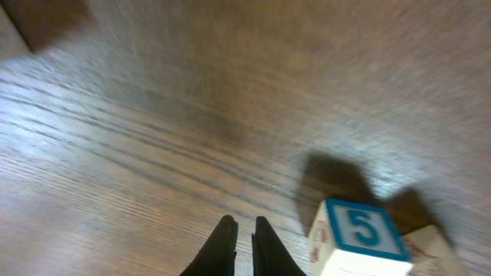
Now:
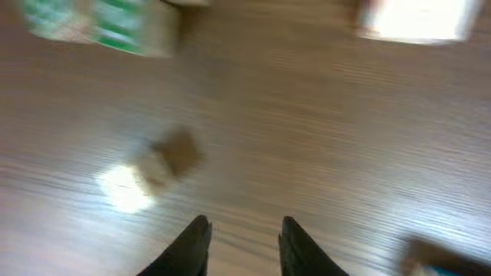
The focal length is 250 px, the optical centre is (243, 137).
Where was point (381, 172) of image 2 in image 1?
[385, 73]
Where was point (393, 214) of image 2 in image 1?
[380, 142]
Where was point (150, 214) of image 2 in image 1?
out of view
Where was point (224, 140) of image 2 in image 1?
out of view
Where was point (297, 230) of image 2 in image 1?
on the gripper
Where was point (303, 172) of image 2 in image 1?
[261, 60]
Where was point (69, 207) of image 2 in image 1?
out of view
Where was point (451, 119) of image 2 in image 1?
out of view
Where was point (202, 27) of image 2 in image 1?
out of view
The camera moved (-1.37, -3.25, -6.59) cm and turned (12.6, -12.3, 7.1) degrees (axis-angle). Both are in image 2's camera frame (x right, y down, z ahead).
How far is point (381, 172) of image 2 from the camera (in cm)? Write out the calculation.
Match in image 1: (385, 73)
Lens distortion: small
Corrected for the turn = (385, 73) rotated by (-12.6, 12.3, -7.1) degrees = (451, 102)
Disparity in x = 451 - 381 = 70 px
Pixels from centre = 451 - 243 = 208 px
Depth = (focal length * move right - pixels from centre * move ahead) / disparity = (250 * (-1.37) - 208 * (-6.59)) / 70 = (-342.5 - (-1370.72)) / 70 = 1028.22 / 70 = 14.7 cm
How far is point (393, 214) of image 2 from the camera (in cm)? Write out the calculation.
Match in image 1: (380, 142)
Lens distortion: small
Corrected for the turn = (380, 142) rotated by (-12.6, 12.3, -7.1) degrees = (468, 179)
Disparity in x = 468 - 393 = 75 px
Pixels from centre = 468 - 243 = 225 px
Depth = (focal length * move right - pixels from centre * move ahead) / disparity = (250 * (-1.37) - 225 * (-6.59)) / 75 = (-342.5 - (-1482.75)) / 75 = 1140.25 / 75 = 15.2 cm
